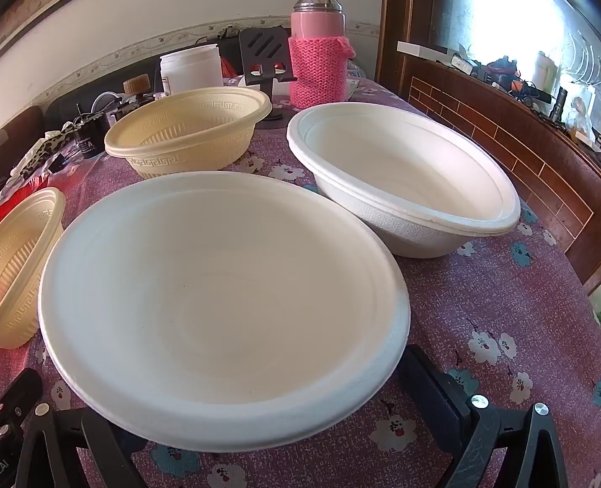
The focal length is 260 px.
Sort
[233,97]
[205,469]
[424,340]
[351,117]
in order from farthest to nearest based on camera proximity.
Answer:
1. [233,97]
2. [351,117]
3. [424,340]
4. [205,469]

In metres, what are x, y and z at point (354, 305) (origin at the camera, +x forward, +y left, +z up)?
(0.092, -0.020, -0.023)

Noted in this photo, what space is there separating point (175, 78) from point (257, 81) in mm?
114

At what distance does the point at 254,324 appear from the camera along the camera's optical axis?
10.3 centimetres

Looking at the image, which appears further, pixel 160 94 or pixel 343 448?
pixel 160 94

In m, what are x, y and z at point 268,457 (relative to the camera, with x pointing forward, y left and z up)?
(0.077, 0.012, -0.086)

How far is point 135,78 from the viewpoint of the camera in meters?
0.22

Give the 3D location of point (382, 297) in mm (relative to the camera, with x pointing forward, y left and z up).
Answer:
(85, -29, -18)

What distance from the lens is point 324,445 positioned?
0.08 metres

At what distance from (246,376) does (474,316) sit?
5.13 inches

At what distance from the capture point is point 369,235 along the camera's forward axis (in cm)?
10.3

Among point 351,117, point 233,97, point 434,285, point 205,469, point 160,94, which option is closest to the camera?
point 205,469

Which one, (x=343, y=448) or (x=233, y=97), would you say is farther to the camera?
(x=233, y=97)

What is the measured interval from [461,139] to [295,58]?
0.725ft

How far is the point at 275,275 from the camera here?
0.378 feet

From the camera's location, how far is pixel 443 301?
0.426 ft

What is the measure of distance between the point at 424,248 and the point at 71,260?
0.16m

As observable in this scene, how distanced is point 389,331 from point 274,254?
6.5 centimetres

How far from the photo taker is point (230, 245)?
121mm

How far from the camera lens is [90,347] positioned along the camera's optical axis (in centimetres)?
5.8

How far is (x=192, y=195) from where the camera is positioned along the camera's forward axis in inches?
4.60

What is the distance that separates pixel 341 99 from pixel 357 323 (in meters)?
0.33

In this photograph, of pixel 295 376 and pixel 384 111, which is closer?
pixel 295 376
